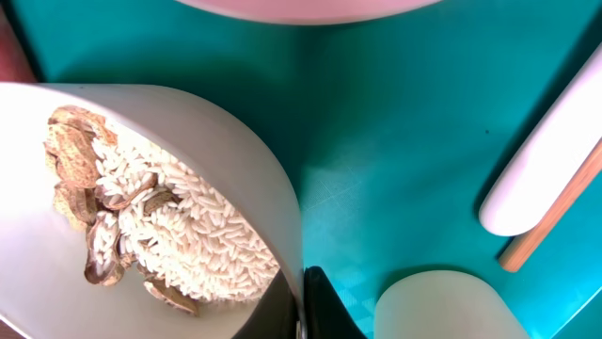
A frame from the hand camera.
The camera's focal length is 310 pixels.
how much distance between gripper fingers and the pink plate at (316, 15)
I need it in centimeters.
7.5
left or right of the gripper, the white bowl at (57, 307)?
left
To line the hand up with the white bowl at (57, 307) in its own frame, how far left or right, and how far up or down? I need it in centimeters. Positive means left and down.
[9.5, 2.8]
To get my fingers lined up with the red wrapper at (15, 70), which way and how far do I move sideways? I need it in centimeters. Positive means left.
9.5
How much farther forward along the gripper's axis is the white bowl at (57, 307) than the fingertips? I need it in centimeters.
1.2
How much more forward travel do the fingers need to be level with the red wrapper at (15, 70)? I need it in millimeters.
35
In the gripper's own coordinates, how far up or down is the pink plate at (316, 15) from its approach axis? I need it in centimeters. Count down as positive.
-7.3
